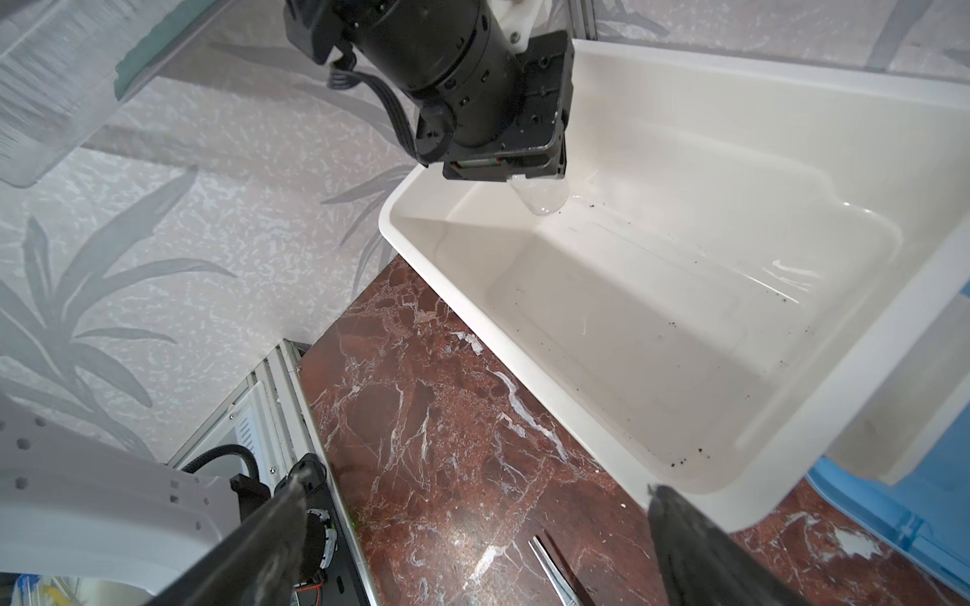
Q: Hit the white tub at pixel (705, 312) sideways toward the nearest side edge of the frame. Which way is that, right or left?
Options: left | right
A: right
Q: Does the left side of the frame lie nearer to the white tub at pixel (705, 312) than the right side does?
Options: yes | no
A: no
